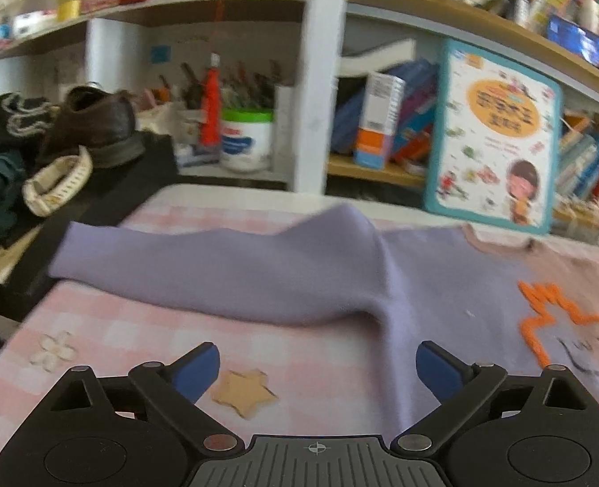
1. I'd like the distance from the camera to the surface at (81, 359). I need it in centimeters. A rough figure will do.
Approximately 18 centimeters.
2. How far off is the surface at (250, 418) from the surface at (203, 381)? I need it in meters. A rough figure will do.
Close to 0.07 meters.
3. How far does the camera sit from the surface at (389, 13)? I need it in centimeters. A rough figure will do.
Around 46 centimeters.
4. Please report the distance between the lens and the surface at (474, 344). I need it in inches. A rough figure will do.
Maybe 8 inches.
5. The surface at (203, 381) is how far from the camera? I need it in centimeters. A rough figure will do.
Estimated at 11 centimeters.
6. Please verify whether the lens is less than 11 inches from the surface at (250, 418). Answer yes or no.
Yes.
